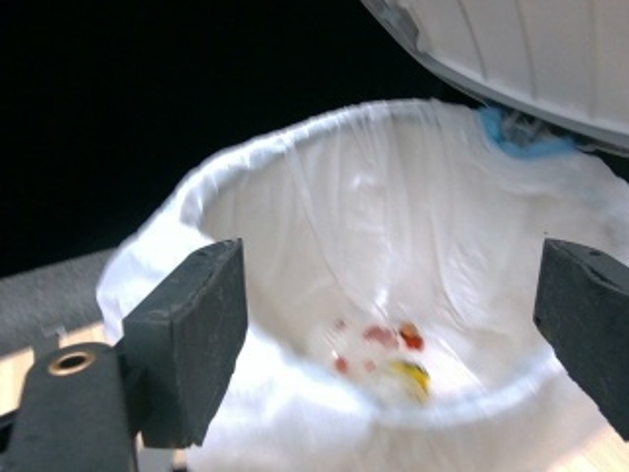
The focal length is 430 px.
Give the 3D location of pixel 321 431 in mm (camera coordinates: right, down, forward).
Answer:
(2, 57, 125)

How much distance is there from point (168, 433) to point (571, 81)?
215 millimetres

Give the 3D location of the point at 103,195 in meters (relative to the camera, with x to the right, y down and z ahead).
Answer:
(-0.527, -0.101, 1.121)

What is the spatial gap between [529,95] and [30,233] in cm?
122.0

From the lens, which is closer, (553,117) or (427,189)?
(553,117)

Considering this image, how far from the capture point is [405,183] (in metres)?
0.30

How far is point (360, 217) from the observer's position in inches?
12.63

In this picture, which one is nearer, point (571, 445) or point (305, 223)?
point (571, 445)

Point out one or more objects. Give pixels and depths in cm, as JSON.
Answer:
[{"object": "white plastic bag", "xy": [409, 227], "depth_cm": 32.4}]

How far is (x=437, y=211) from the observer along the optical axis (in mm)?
300

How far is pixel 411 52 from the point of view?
0.26 metres

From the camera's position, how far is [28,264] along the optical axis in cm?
118.5

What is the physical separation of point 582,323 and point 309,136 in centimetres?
20.4

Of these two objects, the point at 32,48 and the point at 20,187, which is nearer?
the point at 32,48

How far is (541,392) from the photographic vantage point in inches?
5.07

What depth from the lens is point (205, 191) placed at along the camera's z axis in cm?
21.6

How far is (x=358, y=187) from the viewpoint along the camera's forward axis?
0.994 ft

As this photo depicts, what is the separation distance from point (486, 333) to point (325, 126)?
0.19m
